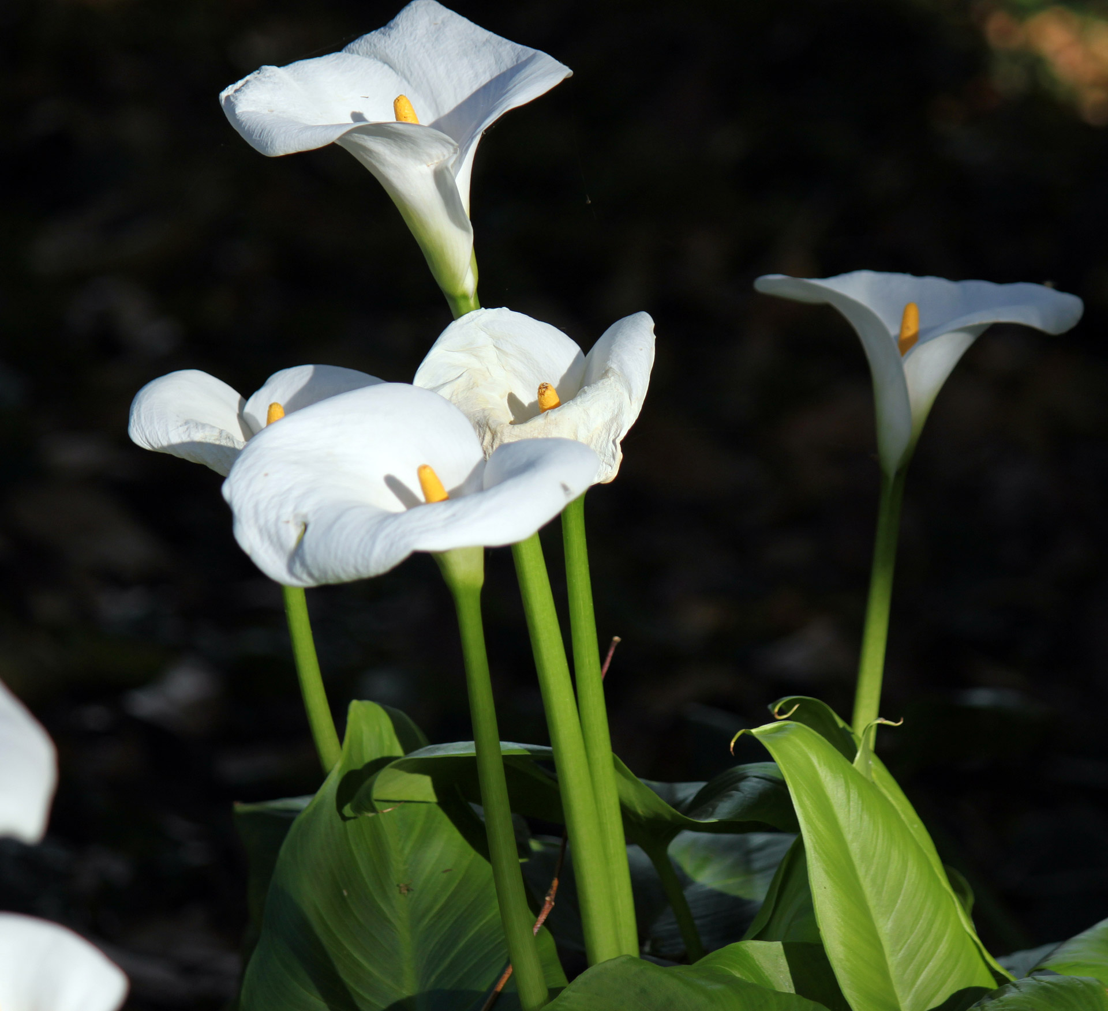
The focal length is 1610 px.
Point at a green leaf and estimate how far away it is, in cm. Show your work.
Location: (672, 989)
Endpoints: (547, 1004), (820, 1007)
Apparent size = sqrt((820 - 547)**2 + (1007 - 1004)**2) = 273 px
True size ~ 9.0 cm
Depth = focal length * true size / apparent size = 1610 * 9.0 / 273 = 53.1 cm
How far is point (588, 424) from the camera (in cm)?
53.3
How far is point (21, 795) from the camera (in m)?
0.43
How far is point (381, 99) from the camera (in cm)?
63.0
